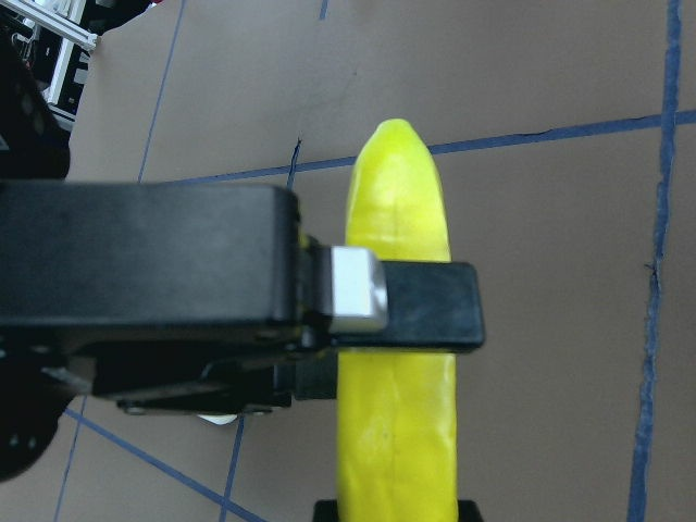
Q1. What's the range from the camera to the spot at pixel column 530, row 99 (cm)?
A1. 43.7 cm

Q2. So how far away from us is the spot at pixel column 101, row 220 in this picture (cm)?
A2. 8.6 cm

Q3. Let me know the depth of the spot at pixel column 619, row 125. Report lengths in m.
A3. 0.383 m

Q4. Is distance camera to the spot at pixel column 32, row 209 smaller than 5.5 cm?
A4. no

